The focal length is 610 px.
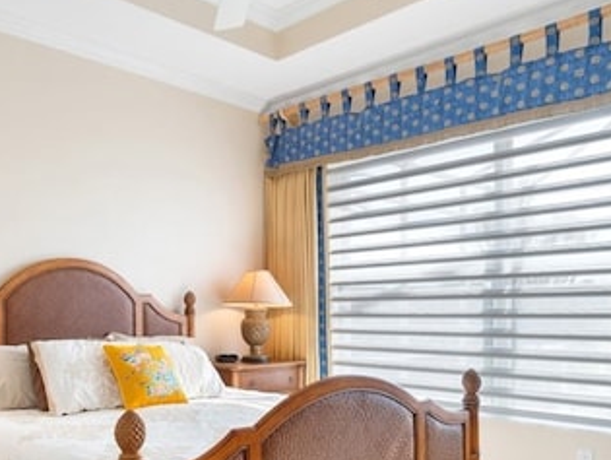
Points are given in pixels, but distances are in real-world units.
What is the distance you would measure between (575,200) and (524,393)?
1124 millimetres

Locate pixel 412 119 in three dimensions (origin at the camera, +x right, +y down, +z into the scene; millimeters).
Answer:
(652, -691, 4313)

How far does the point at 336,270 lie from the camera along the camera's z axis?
4.73m

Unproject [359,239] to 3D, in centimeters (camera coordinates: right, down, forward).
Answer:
(37, 9, 466)

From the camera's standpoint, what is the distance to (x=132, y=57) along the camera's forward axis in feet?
13.5

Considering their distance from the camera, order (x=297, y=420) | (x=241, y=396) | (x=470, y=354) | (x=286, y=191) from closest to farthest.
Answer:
(x=297, y=420), (x=241, y=396), (x=470, y=354), (x=286, y=191)

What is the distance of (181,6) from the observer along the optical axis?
369 cm

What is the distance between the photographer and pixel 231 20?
9.85 feet

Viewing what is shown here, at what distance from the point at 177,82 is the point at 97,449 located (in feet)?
10.1

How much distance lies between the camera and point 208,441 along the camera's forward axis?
2107mm

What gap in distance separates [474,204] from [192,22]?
2.05 metres

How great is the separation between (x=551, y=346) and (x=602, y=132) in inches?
46.5

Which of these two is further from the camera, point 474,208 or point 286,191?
point 286,191

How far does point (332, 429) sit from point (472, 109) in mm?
2549

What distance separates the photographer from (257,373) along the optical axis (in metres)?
4.24

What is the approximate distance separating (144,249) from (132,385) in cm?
140

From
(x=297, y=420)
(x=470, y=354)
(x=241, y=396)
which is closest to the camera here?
(x=297, y=420)

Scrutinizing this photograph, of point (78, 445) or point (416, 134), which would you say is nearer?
point (78, 445)

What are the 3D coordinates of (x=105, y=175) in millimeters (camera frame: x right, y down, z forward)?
(-1312, -356, 3935)

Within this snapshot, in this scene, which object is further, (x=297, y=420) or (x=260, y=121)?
(x=260, y=121)

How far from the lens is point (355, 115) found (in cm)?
459

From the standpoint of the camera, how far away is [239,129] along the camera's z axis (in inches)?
196

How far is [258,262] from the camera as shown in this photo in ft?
16.5
